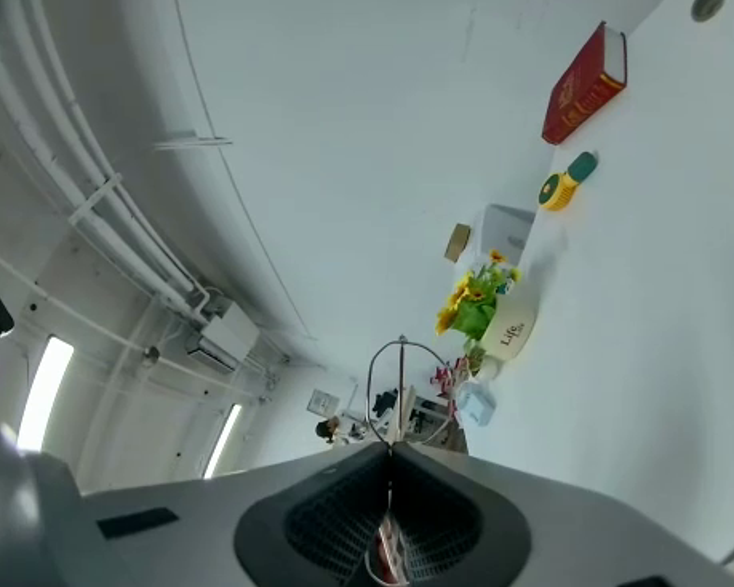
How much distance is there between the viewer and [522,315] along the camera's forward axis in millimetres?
398

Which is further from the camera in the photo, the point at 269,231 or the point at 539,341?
the point at 269,231

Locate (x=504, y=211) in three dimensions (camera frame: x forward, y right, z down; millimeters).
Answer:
(855, 535, -338)

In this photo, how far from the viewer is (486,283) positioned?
0.436m

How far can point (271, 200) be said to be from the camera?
58.19 inches

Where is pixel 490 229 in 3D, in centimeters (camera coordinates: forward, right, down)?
(81.6, 44.6, -24.6)

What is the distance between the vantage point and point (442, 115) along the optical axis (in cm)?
70.7

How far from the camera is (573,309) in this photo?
284mm

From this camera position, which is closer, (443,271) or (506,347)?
(506,347)

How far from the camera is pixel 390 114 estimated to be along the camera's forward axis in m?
0.786

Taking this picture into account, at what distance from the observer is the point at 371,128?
863mm

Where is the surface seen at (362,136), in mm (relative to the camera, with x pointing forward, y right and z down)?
(911, -31, -635)

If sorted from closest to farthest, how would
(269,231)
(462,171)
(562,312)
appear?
(562,312), (462,171), (269,231)

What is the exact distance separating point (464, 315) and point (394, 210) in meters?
0.824

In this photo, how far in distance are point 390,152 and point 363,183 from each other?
0.216 m

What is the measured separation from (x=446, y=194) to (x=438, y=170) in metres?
0.107

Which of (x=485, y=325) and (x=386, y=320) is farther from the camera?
(x=386, y=320)

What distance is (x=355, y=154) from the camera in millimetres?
987

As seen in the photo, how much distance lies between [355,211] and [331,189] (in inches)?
6.55

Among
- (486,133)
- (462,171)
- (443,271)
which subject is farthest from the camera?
(443,271)

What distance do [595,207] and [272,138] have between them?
4.347 ft

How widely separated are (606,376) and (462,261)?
2.436 ft

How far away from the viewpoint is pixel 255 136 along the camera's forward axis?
1134 mm
